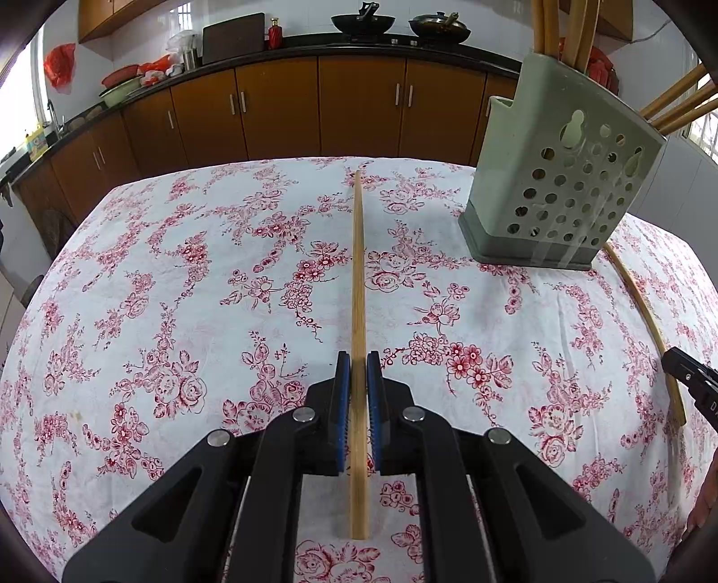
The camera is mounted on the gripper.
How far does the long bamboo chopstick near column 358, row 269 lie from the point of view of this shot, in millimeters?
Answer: 164 mm.
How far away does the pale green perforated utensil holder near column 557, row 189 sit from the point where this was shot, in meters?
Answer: 0.128 m.
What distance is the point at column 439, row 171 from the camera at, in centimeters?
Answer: 25.7 cm.
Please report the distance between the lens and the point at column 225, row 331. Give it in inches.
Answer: 5.4 in.
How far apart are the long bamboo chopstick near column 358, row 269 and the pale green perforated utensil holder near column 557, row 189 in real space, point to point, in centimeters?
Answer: 13.5 cm.
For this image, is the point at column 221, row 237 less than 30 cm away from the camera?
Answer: Yes.
